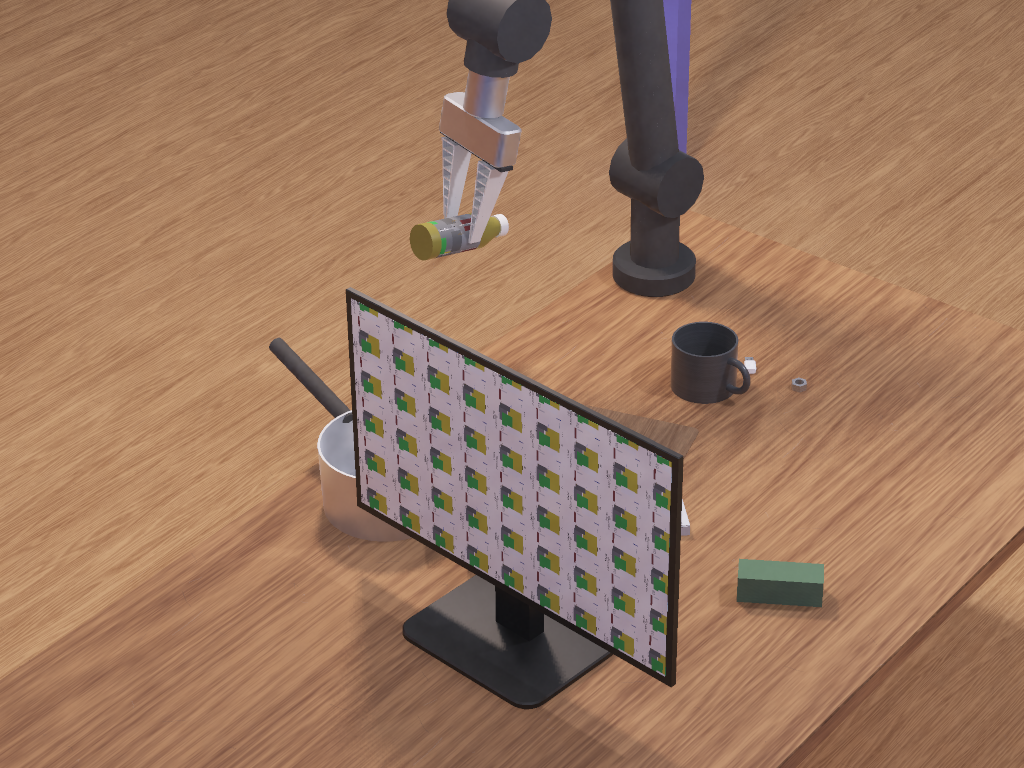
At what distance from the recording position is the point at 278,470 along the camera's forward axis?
4.368 meters

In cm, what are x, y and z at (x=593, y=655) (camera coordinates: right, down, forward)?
(9.5, 31.8, 293.9)

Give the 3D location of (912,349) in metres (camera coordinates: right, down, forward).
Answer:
(0.559, -0.048, 3.503)

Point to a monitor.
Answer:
(515, 511)

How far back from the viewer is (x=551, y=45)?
226.91 inches

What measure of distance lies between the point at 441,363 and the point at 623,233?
2.242 metres

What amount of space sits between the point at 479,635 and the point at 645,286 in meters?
0.811

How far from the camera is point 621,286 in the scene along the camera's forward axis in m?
3.640

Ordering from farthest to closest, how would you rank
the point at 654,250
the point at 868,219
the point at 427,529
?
the point at 868,219 → the point at 654,250 → the point at 427,529

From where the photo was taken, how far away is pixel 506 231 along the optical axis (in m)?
3.396

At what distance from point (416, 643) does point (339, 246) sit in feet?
7.017

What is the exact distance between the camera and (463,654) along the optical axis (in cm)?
294.3

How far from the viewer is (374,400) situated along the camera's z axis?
296.1cm

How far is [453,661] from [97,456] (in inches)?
64.15

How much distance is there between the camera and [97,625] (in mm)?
3010

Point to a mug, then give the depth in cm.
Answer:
(706,363), 335.9 cm

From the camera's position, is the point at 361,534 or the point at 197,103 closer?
the point at 361,534

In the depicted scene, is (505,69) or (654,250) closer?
(505,69)

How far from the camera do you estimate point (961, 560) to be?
3100 millimetres
